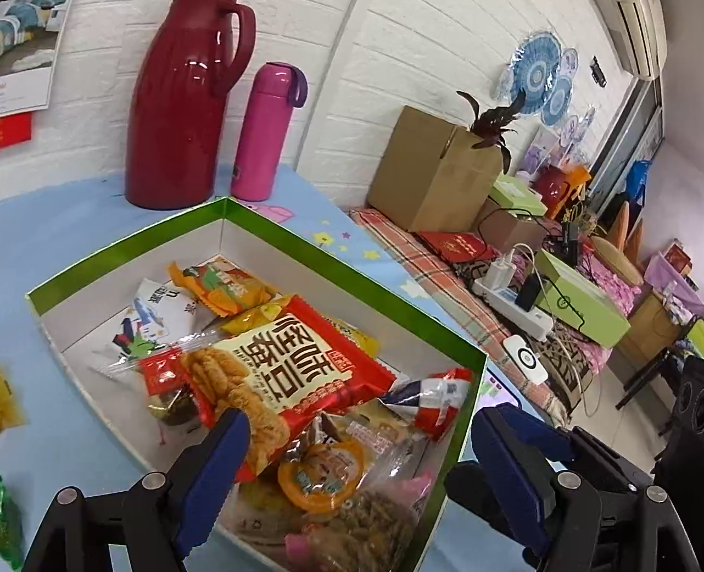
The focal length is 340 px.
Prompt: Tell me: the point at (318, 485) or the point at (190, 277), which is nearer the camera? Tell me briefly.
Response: Closer: the point at (318, 485)

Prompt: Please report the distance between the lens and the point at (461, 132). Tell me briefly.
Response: Somewhere near 59.2 cm.

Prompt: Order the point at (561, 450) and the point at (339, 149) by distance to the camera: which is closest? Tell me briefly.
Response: The point at (561, 450), I think.

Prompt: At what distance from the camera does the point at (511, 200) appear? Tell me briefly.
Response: About 80.2 cm from the camera.

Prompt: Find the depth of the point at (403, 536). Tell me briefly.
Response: About 12.7 cm.

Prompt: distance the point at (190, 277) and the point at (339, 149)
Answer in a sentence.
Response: My estimate is 50.8 cm.

